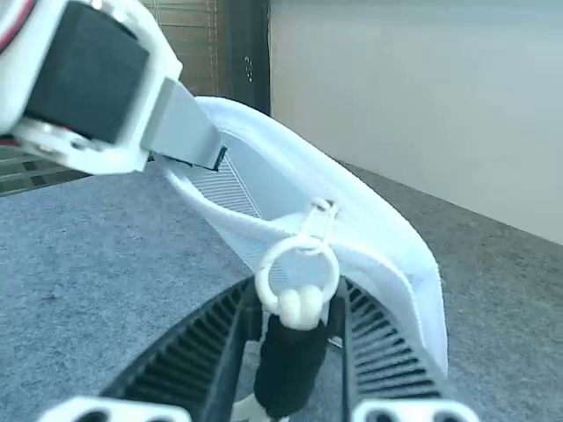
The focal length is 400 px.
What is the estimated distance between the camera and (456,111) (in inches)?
18.75

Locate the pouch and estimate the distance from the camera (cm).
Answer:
(352, 221), 13.5 cm

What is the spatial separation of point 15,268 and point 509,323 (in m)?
0.43

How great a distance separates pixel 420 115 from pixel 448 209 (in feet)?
0.43

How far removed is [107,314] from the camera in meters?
0.32

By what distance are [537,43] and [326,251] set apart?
40.5 cm

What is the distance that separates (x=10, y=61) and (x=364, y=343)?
4.05 inches

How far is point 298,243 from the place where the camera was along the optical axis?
0.375ft

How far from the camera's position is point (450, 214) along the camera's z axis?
1.522 feet

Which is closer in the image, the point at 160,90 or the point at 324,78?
the point at 160,90

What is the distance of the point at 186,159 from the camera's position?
148 mm

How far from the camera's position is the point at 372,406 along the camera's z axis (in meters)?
0.07

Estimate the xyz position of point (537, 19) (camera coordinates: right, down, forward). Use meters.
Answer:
(0.241, -0.189, 0.389)

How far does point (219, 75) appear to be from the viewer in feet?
2.38

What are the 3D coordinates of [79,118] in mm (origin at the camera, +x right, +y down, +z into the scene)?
(-54, -24, 101)

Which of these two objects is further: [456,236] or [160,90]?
[456,236]

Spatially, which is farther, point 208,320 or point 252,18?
point 252,18

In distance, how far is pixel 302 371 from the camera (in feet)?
0.41
